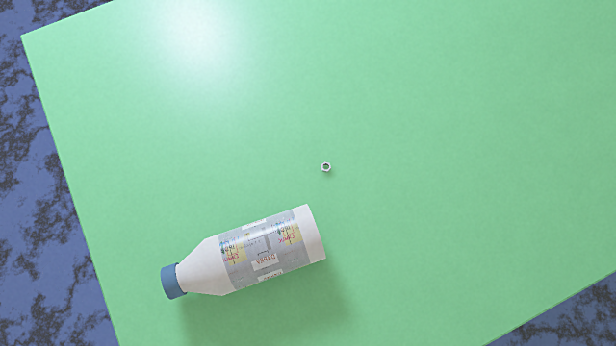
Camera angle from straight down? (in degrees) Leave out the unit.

17

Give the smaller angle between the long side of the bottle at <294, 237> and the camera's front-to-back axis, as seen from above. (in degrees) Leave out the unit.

71

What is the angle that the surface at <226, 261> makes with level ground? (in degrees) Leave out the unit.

7

